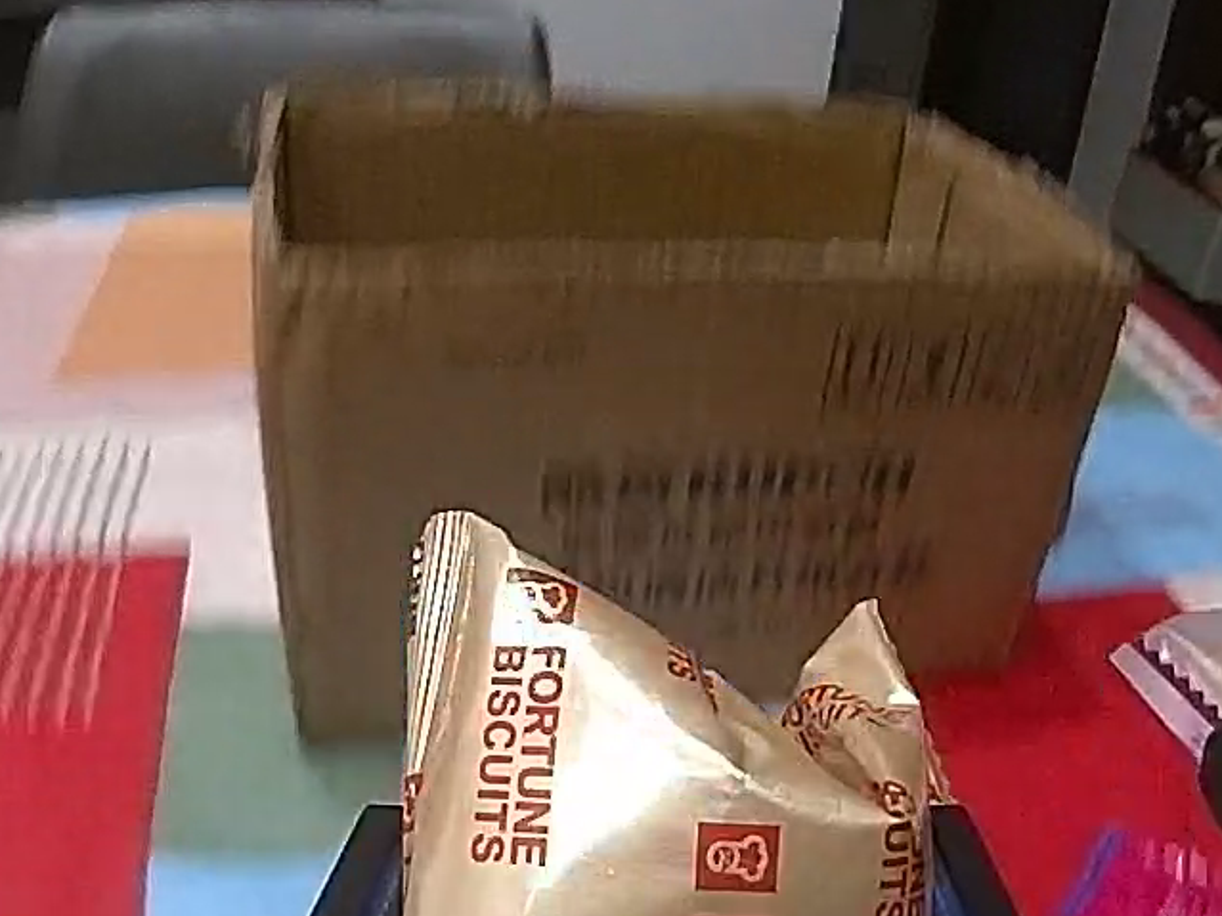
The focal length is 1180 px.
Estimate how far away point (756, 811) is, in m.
0.100
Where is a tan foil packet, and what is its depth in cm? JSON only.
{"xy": [670, 895], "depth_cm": 9.7}
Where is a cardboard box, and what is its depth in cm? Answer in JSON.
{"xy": [765, 370], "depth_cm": 28.6}
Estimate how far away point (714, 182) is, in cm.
40.6
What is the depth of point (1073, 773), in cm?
35.7
